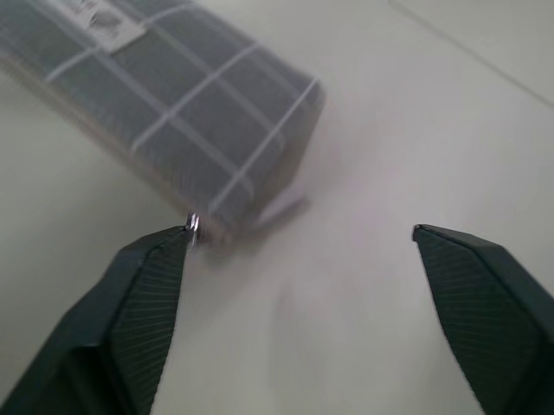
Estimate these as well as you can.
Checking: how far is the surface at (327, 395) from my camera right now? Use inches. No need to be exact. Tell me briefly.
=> I'd estimate 6 in.
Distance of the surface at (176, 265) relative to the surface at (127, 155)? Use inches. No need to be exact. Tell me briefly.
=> It's about 3 in.
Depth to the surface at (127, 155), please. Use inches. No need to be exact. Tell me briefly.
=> It's roughly 5 in from the lens.
